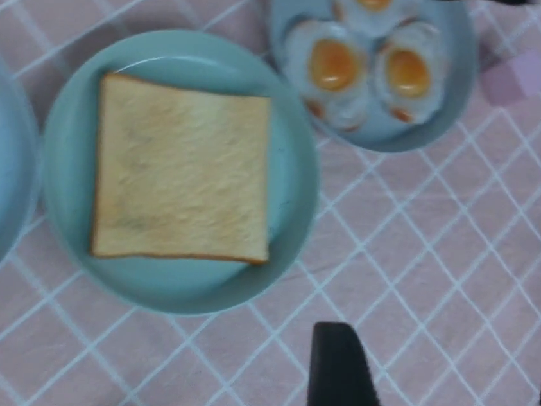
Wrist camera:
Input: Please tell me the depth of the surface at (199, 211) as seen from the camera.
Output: about 14.6 inches
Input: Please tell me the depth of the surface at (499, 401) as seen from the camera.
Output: about 18.5 inches
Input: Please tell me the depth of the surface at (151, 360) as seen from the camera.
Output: about 14.2 inches
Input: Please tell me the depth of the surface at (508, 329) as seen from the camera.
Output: about 19.2 inches
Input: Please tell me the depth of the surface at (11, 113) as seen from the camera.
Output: about 13.3 inches
